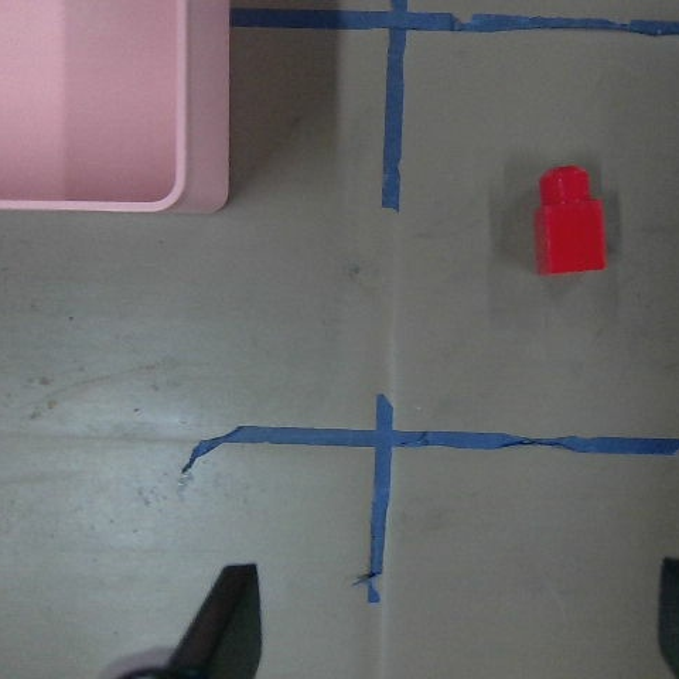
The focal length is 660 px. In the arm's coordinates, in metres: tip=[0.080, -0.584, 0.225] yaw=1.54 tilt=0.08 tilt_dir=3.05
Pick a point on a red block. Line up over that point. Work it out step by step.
Red block: pixel (569, 215)
Where the gripper would land: (427, 426)
Gap right in the picture ≈ 0.075 m
Gap up in the picture ≈ 0.115 m
Picture right, in the arm's axes = (cos(yaw), sin(yaw)) = (cos(1.54), sin(1.54)) = (0.031, 1.000)
Picture up, in the arm's axes = (-sin(yaw), cos(yaw)) = (-1.000, 0.031)
Move = gap right × picture right + gap up × picture up = 0.075 × (0.031, 1.000) + 0.115 × (-1.000, 0.031) = (-0.113, 0.079) m
Target = tip + move = (0.080, -0.584) + (-0.113, 0.079) = (-0.033, -0.505) m
Length of the move = √((-0.113)² + 0.079²) = 0.138 m
Lined up before the move (within 0.02 m)? 0.138 ≥ 0.02, so no
